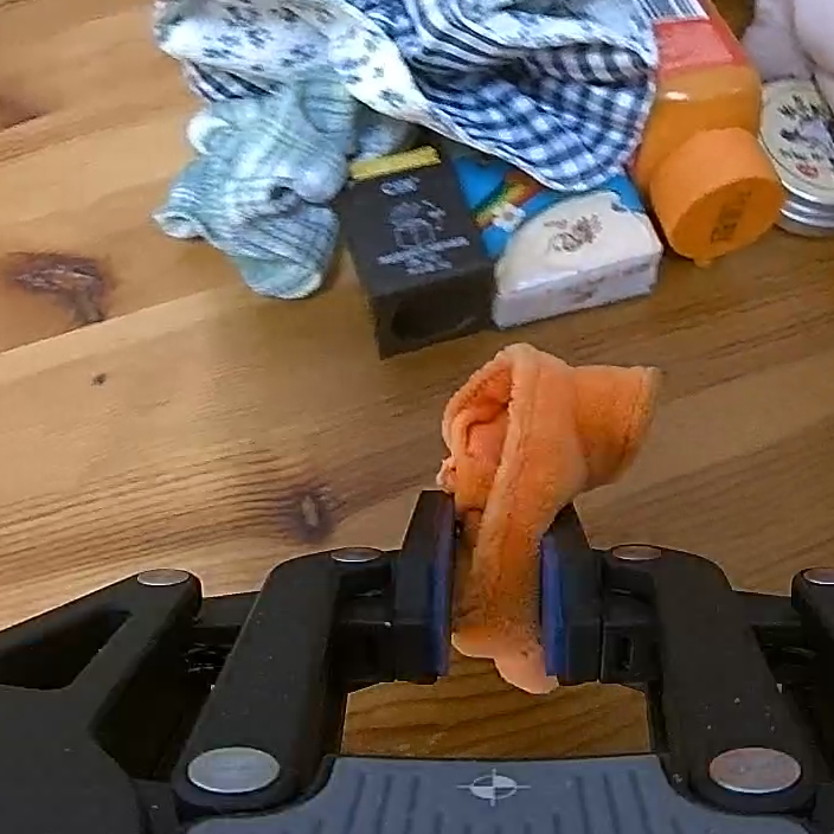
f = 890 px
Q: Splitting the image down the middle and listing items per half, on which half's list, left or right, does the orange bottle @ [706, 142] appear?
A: Right
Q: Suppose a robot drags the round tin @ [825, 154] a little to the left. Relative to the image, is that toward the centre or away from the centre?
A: Toward the centre
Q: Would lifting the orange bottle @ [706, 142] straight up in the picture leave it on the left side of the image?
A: No
